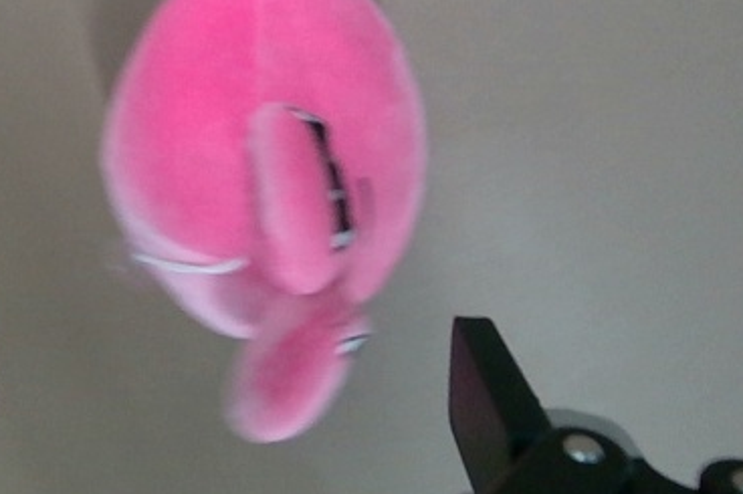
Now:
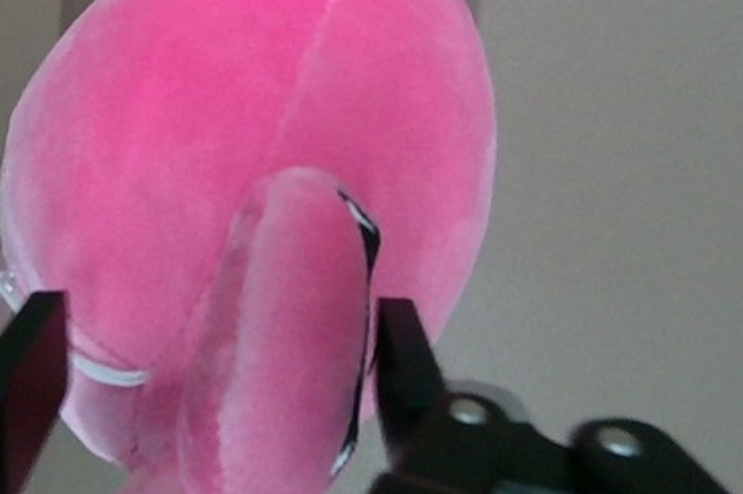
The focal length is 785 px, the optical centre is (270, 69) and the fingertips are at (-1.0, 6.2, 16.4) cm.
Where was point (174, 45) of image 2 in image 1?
[181, 75]
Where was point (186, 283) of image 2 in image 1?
[239, 196]
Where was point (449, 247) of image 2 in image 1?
[388, 122]
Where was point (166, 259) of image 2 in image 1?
[223, 189]
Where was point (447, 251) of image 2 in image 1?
[387, 125]
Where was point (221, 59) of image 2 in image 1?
[209, 72]
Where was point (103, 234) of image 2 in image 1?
[186, 194]
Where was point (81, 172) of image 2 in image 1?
[159, 167]
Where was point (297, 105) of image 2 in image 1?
[261, 78]
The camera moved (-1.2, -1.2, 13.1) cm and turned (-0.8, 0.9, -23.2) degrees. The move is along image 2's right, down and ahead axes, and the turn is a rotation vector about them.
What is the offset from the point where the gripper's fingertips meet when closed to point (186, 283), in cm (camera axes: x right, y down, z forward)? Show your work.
In image 1: (239, 196)
Lens distortion: small
With the camera's turn undone = (239, 196) rotated by (0.8, -0.9, 23.2) degrees = (182, 160)
Shift in y = 160 - 283 = -123 px
Pixels from centre = 160 - 69 = 91 px
Depth = (focal length × move down - pixels from centre × move ahead) / shift = (785 × (-1.2) - 91 × 13.1) / (-123) = (-942 - 1192.1) / (-123) = -2134.1 / (-123) = 17.4 cm
Right of the camera = (x - centre x) × depth / focal length = (186 - 270) × 17.4 / 785 = -1.9 cm
Down from the camera = (y - centre y) × depth / focal length = (283 - 69) × 17.4 / 785 = 4.7 cm
From the fingertips = (right, down, depth) - fingertips = (-1.9, 4.7, 17.4) - (-1.0, 6.2, 16.4) = (-0.9, -1.5, 1.0) cm
Would closing now pinch that exact spot? maybe
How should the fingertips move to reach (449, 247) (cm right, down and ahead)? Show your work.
In image 1: (388, 122)
Lens distortion: small
With the camera's turn undone = (388, 122) rotated by (0.8, -0.9, 23.2) degrees = (348, 151)
Shift in x = 348 - 449 = -101 px
Pixels from centre = 348 - 270 = 78 px
Depth = (focal length × move right - pixels from centre × move ahead) / shift = (785 × (-1.2) - 78 × 13.1) / (-101) = (-942 - 1021.8) / (-101) = -1963.8 / (-101) = 19.4 cm
Right of the camera = (x - centre x) × depth / focal length = (449 - 270) × 19.4 / 785 = 4.4 cm
Down from the camera = (y - centre y) × depth / focal length = (247 - 69) × 19.4 / 785 = 4.4 cm
From the fingertips = (right, down, depth) - fingertips = (4.4, 4.4, 19.4) - (-1.0, 6.2, 16.4) = (5.4, -1.8, 3.0) cm
Would closing now pinch that exact spot? no
